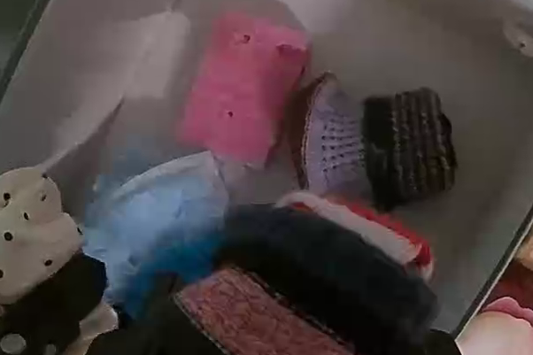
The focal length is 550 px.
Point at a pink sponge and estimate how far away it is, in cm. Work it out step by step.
Location: (255, 61)
Edges: (219, 156), (268, 22)
Size in pixels = sqrt((268 - 219)^2 + (156 - 22)^2) = 143 px
Real size: about 6.9 cm
Depth = focal length * real size / size in pixels = 550 * 6.9 / 143 = 26.5 cm
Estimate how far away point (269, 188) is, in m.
0.271
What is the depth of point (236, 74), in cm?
26.1
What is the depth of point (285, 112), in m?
0.259
